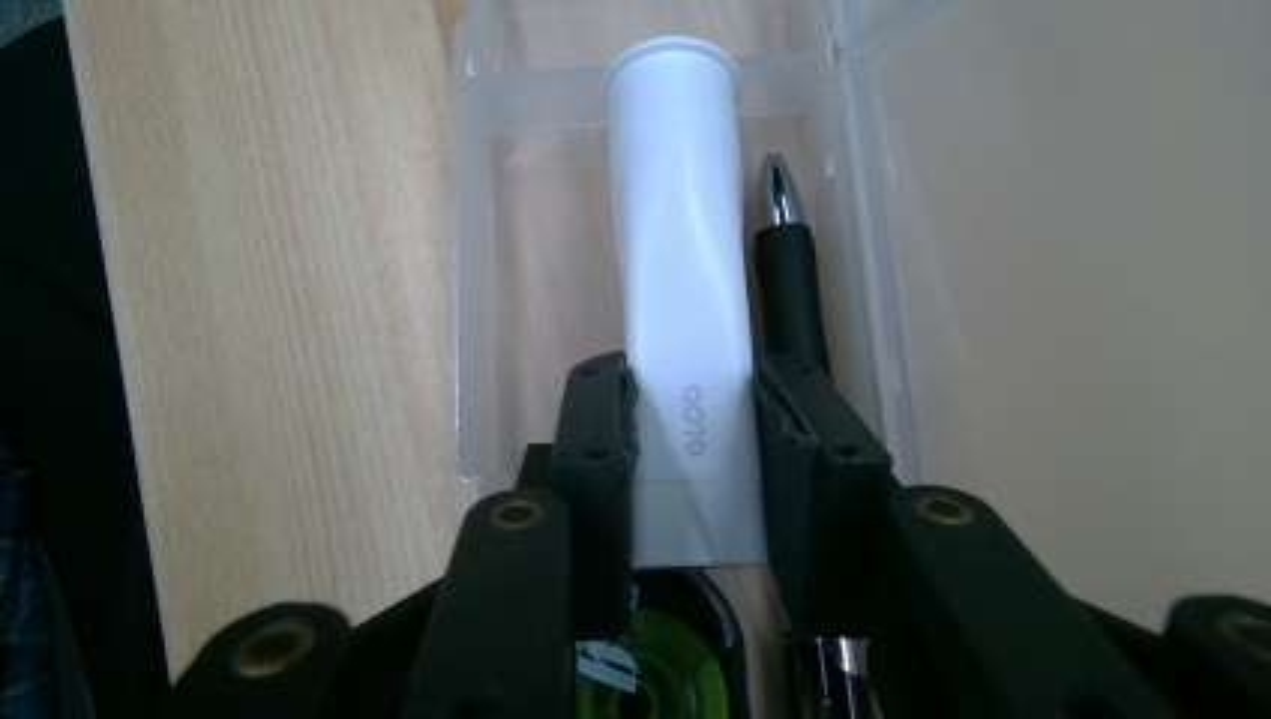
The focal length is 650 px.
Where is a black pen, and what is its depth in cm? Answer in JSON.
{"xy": [783, 241], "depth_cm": 12.5}
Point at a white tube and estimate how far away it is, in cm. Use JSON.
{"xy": [672, 76], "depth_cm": 10.8}
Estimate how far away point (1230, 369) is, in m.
0.126
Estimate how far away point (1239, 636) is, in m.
0.055
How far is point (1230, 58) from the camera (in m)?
0.138
